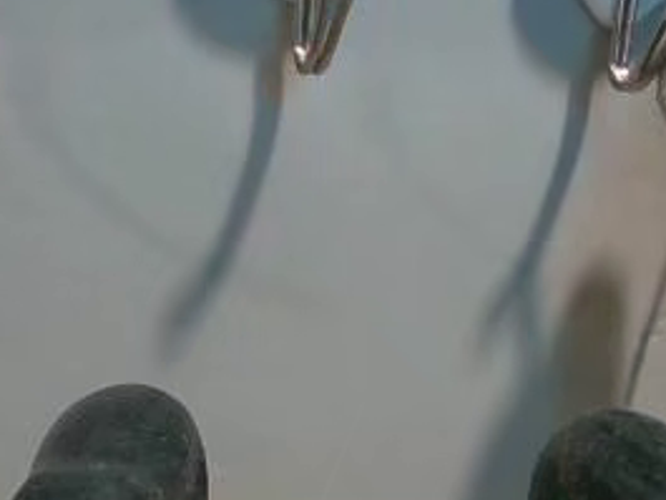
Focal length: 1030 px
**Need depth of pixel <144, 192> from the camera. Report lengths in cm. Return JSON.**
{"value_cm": 17.6}

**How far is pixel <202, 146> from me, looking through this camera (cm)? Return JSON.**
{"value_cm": 17.8}

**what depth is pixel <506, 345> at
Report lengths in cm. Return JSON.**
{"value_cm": 19.9}

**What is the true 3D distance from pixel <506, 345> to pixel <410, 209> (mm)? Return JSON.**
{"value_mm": 34}

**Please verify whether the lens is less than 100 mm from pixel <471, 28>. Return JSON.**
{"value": false}

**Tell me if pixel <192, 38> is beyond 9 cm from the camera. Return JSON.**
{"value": true}

